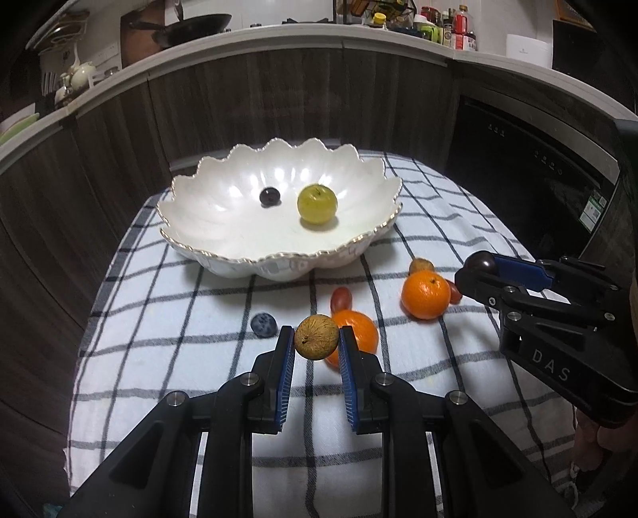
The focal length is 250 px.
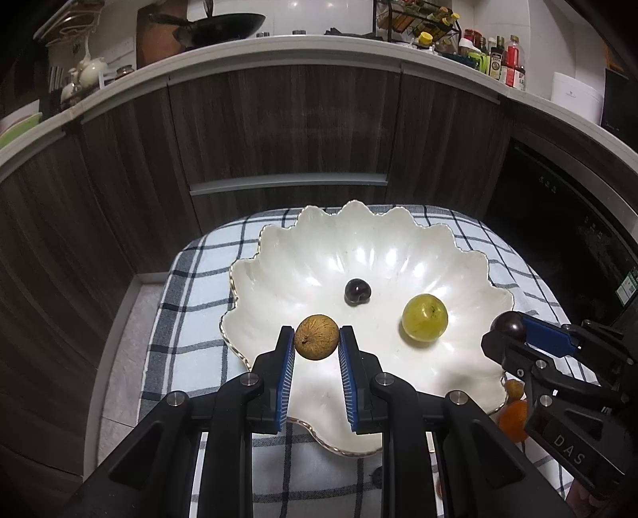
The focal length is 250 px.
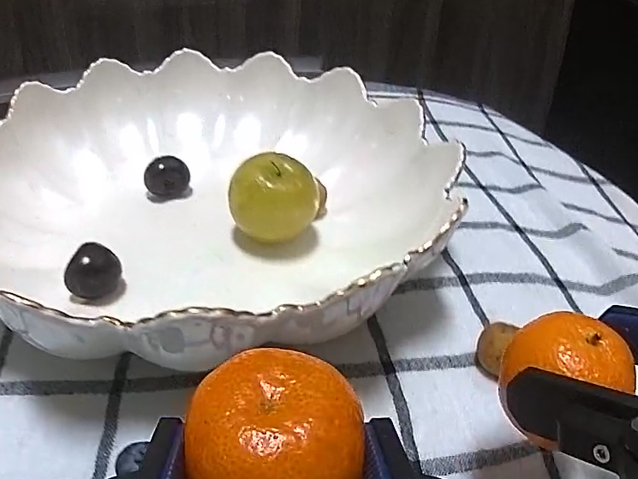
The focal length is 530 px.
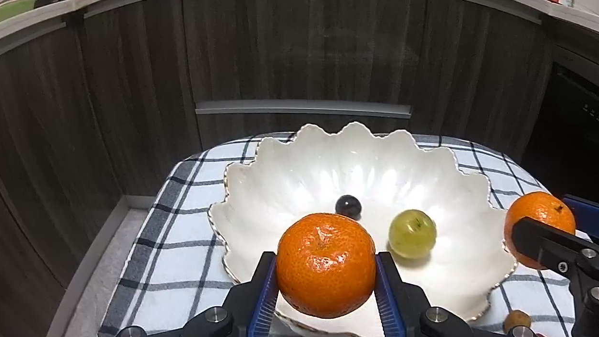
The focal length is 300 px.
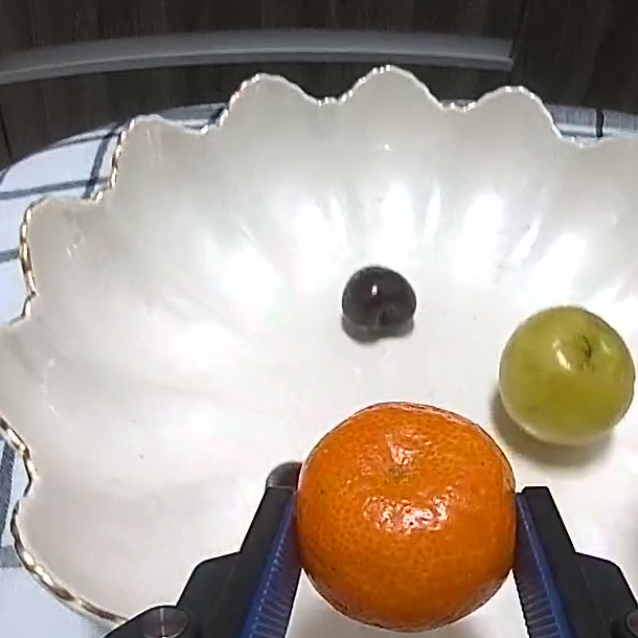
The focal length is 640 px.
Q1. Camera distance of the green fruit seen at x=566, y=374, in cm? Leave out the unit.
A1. 20.3

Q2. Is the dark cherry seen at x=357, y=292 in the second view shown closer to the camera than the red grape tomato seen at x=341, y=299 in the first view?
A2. no

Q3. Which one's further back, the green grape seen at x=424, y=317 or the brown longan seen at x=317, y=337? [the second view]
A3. green grape

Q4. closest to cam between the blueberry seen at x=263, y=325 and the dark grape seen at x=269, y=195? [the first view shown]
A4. blueberry

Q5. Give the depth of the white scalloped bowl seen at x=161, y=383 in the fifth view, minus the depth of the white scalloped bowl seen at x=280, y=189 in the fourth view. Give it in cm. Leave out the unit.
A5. -11.6

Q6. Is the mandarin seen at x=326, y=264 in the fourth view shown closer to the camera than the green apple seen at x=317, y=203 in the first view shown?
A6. yes

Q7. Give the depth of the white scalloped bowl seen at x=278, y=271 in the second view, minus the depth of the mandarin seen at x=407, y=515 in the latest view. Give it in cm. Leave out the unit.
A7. 16.2

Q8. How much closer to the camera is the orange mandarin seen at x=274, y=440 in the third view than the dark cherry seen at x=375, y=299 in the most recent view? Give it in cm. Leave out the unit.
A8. 14.1

